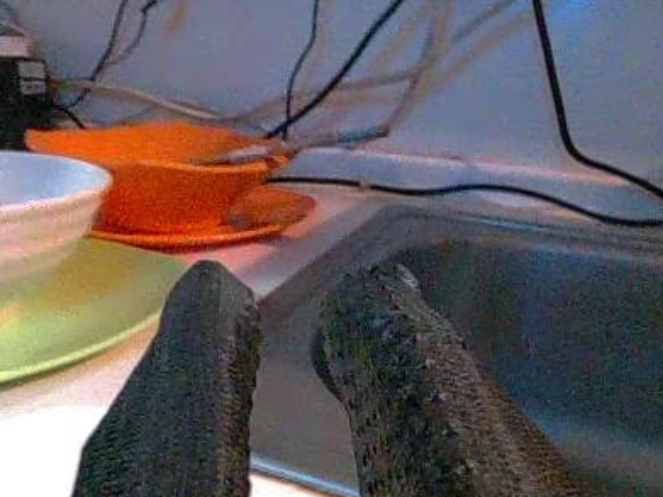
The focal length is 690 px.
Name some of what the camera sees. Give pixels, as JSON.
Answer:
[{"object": "sink", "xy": [594, 355]}]

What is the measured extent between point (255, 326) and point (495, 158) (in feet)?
1.90

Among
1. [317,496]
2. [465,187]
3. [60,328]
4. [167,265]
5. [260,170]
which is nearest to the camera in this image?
[317,496]

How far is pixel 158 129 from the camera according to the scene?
58.3 cm

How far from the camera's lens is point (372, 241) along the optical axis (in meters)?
0.53

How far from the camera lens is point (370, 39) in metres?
0.59

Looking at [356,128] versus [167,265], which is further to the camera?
[356,128]

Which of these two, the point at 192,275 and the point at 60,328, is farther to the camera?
the point at 60,328

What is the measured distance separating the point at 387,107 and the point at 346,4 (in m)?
0.10

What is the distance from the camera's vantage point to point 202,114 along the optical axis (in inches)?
28.17

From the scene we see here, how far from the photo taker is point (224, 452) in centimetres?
6.3

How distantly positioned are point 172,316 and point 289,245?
0.42 meters

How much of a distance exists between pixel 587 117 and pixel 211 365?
591 millimetres

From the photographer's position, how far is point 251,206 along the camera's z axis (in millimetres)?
514

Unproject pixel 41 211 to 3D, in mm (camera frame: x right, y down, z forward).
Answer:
(-118, -15, 264)

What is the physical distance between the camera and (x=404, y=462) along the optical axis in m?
0.07

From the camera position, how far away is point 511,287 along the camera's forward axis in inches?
22.16

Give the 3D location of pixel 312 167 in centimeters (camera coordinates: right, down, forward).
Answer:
(-2.1, -8.2, 68.8)
